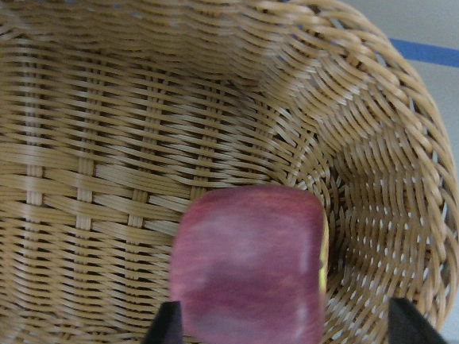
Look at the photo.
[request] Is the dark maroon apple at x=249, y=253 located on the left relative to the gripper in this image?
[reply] Yep.
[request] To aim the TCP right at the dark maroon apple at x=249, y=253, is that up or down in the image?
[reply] To point right at the dark maroon apple at x=249, y=253, the image-frame shift for the gripper is up.
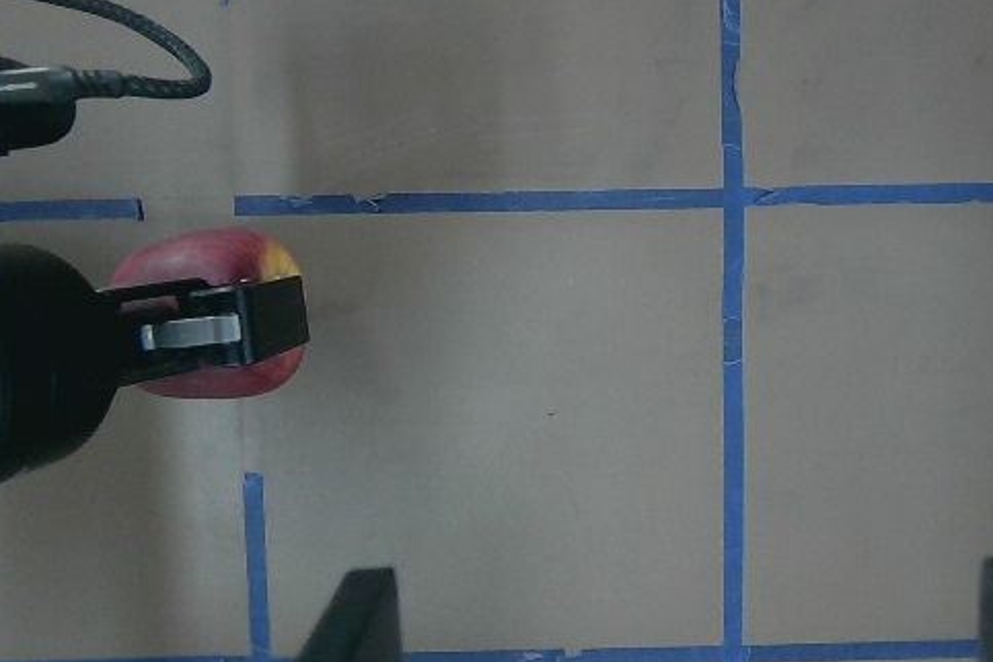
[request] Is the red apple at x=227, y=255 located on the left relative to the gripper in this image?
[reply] Yep.
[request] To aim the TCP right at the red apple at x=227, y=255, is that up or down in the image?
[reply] To point right at the red apple at x=227, y=255, the image-frame shift for the gripper is up.
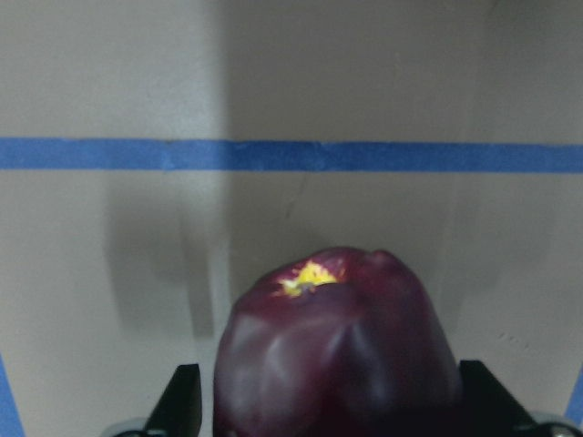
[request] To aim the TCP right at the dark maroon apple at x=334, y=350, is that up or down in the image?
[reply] To point right at the dark maroon apple at x=334, y=350, the image-frame shift for the gripper is up.
